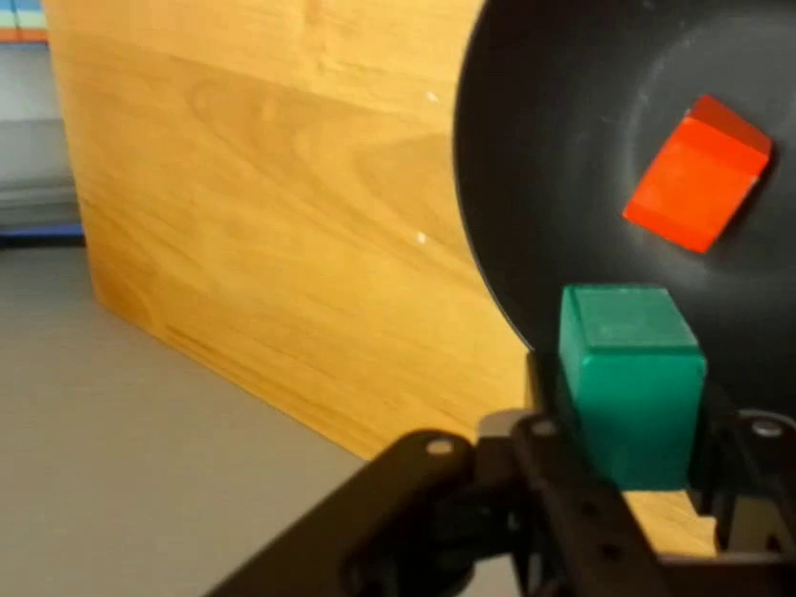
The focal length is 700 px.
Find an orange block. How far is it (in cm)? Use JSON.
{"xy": [696, 183], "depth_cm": 24.2}
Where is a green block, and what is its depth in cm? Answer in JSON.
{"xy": [643, 413], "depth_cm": 14.0}
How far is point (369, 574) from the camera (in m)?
0.094
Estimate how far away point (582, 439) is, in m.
0.139
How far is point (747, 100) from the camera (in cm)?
25.5
